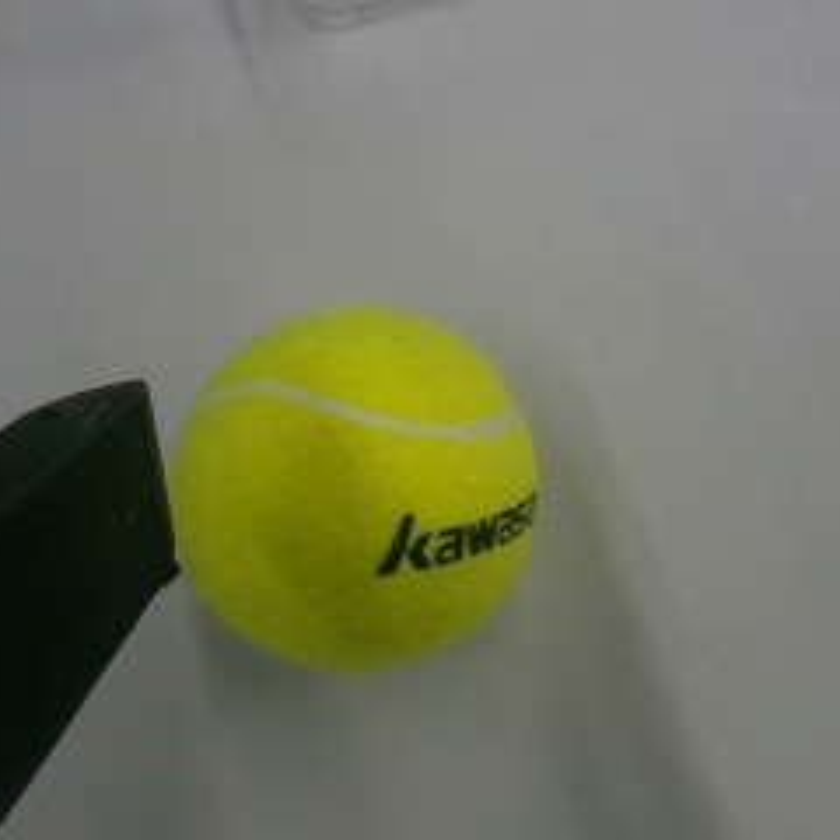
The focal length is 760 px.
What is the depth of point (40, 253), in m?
0.204
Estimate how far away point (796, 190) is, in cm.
21.4
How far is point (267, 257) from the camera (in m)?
0.204
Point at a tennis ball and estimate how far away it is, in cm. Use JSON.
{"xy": [351, 491], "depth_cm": 11.3}
